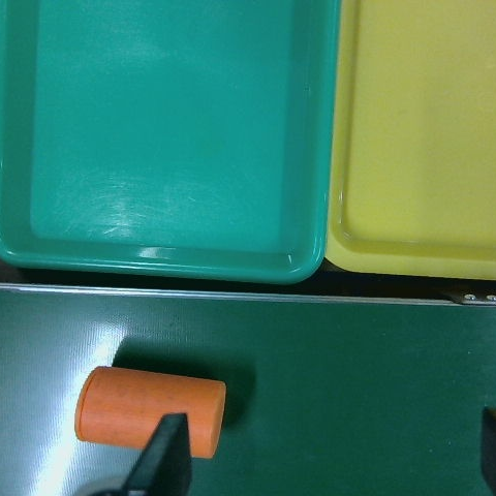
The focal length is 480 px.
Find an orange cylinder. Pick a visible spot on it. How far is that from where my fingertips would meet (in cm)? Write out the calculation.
Where the fingertips would meet: pixel (332, 421), depth ≈ 16.0 cm
Orange cylinder: pixel (123, 403), depth ≈ 28.5 cm
Forward = object depth - fingertip depth = 28.5 - 16.0 = 12.5 cm
Right of the fingertips ≈ -11.5 cm
Down from the fingertips ≈ 3.5 cm
Total distance = sqrt(forward^2 + right^2 + down^2) = sqrt(12.5^2 + (-11.5)^2 + 3.5^2) = 17.3 cm
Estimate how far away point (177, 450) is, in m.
0.130
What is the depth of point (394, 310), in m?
0.314
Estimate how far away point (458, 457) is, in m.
0.319
